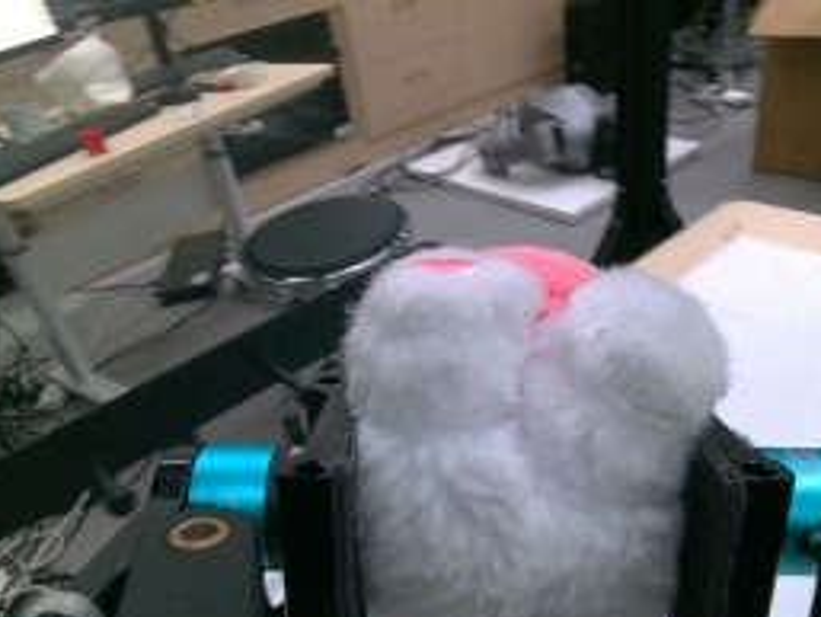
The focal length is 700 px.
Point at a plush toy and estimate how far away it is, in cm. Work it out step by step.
Location: (522, 481)
Endpoints: (360, 448), (677, 504)
Apparent size = √((677 − 360)² + (504 − 448)²) = 322 px
True size ≈ 3.9 cm
Distance from the camera = focal length × true size ÷ apparent size = 700 × 3.9 ÷ 322 = 8.5 cm
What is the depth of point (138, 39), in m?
1.829
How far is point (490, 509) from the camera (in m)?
0.080
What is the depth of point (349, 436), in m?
0.084
